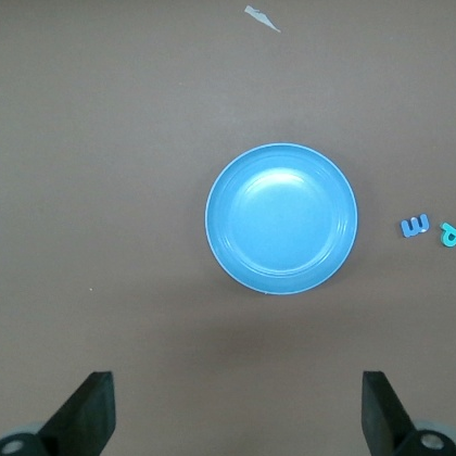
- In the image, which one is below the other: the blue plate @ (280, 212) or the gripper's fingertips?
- the gripper's fingertips
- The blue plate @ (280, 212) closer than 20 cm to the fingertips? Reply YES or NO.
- NO
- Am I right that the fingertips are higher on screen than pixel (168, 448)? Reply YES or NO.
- YES
